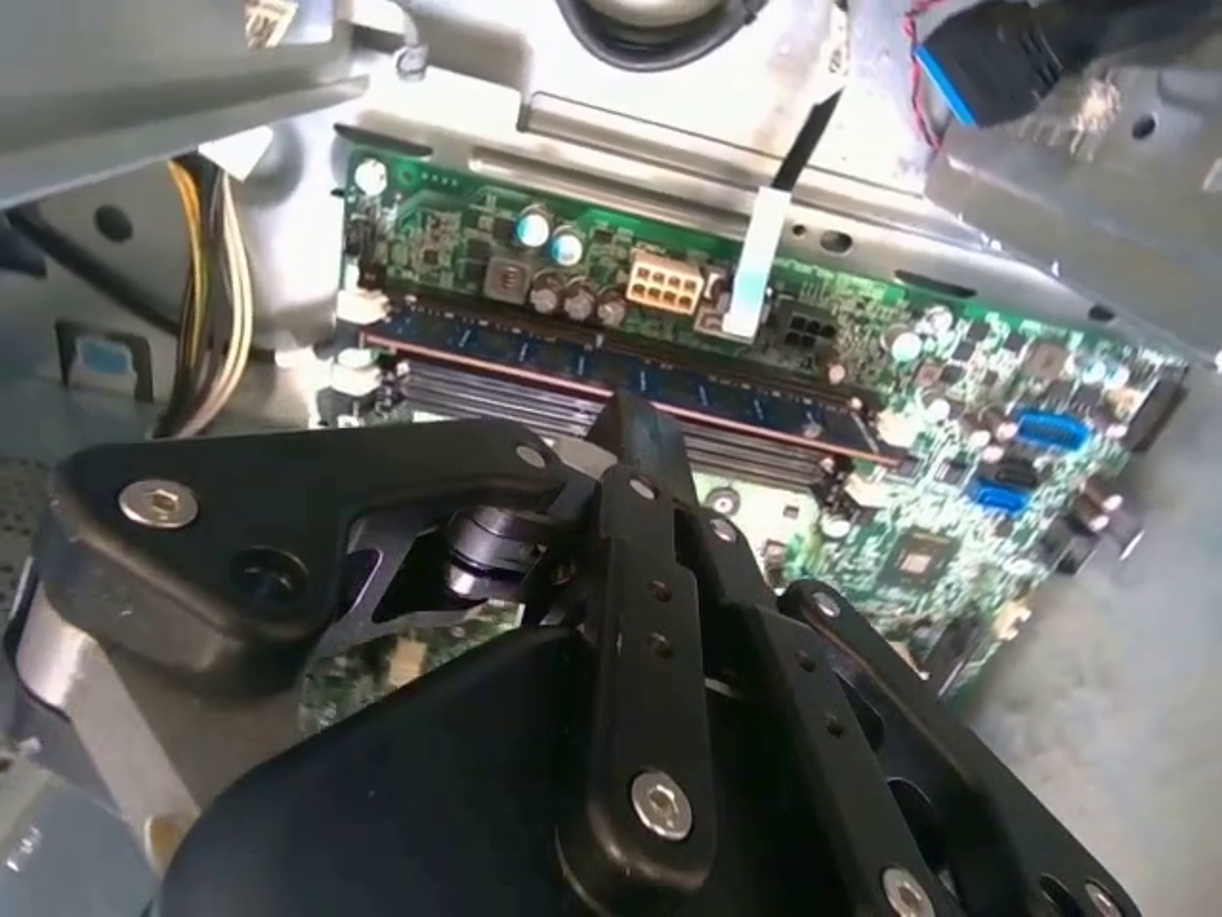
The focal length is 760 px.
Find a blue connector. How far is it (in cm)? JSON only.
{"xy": [1041, 428], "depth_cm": 22.4}
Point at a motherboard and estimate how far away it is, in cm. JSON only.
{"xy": [965, 434], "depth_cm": 22.6}
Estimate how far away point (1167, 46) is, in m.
0.12
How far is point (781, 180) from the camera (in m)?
0.18
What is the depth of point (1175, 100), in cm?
12.0
